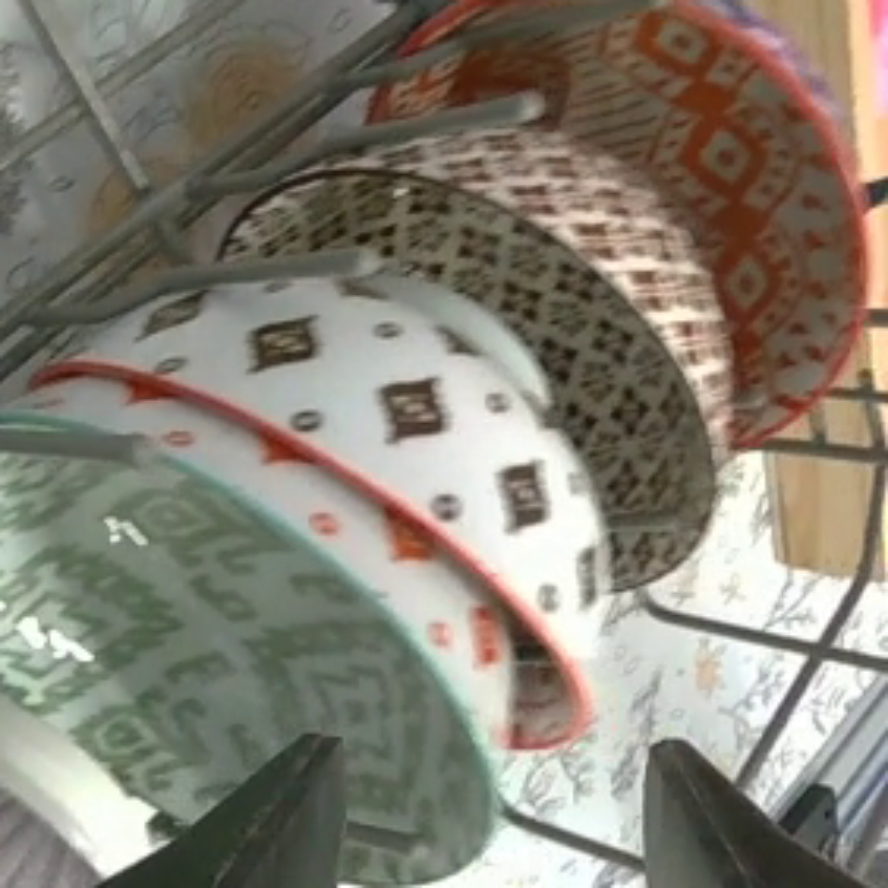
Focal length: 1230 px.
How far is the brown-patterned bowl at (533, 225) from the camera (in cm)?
21.6
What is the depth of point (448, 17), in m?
0.235
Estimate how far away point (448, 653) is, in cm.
17.4
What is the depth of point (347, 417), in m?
0.175
